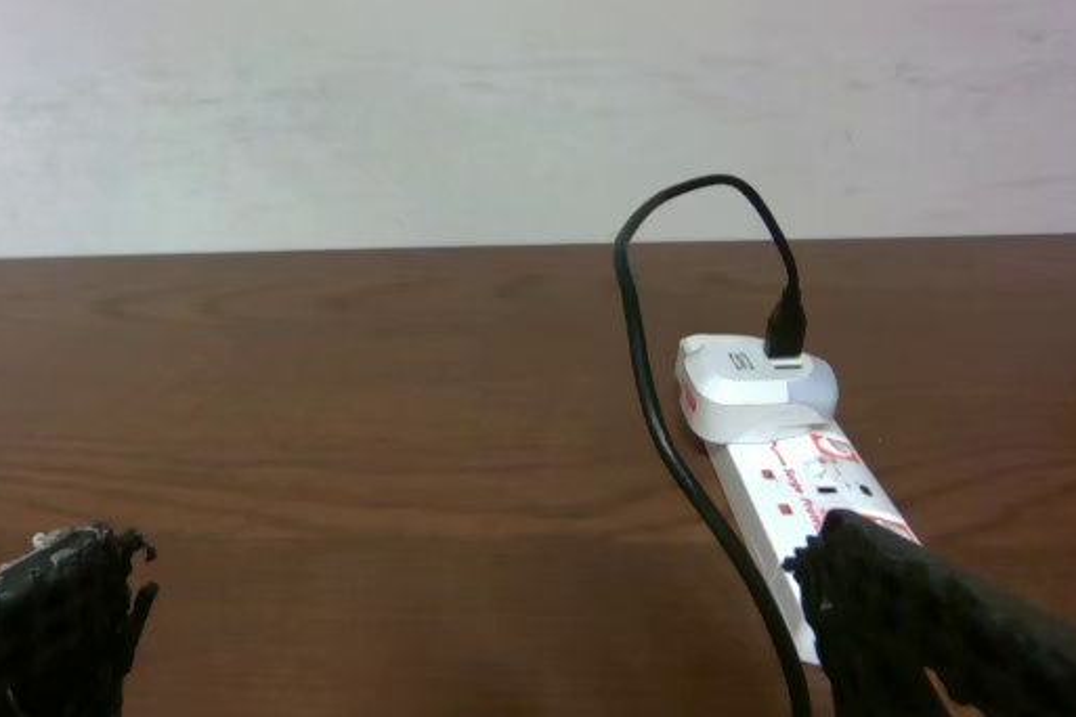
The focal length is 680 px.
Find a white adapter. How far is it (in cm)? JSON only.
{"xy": [760, 403], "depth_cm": 33.0}
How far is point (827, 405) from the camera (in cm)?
33.6
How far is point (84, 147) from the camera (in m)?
0.60
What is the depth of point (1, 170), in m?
0.62
